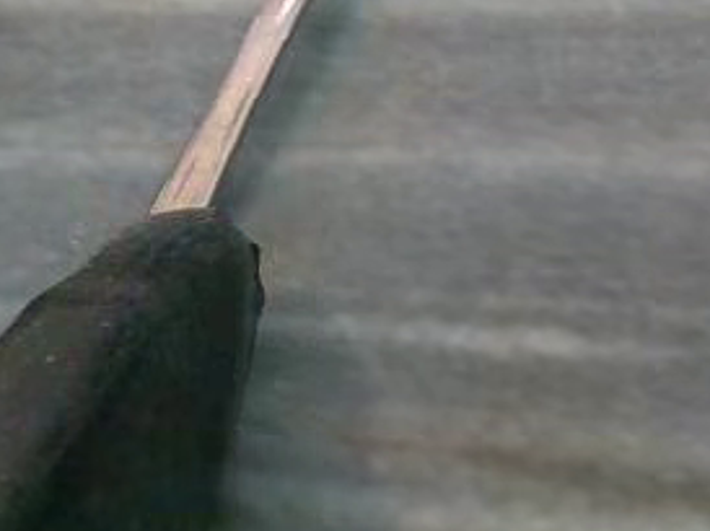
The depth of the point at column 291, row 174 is 11.6 cm.
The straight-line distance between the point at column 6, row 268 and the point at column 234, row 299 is 3.1 cm.
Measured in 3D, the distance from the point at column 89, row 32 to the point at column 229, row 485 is 6.7 cm.
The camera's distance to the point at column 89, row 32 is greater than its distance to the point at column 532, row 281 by 3.2 cm.
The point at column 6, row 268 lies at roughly 11.2 cm from the camera.
